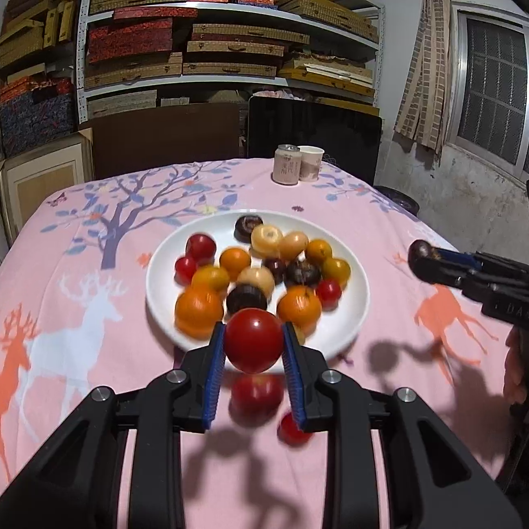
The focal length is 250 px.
Using a depth slice that isolates whichever of the paper cup and the red tomato near <252, 333> is nearer, would the slice contain the red tomato near <252, 333>? Answer: yes
Looking from the bottom of the picture upward, is the red tomato near <252, 333> seen later than the paper cup? Answer: no
Subtracting the camera distance of the red tomato near <252, 333> from that of the paper cup, is the result positive or negative? Answer: positive
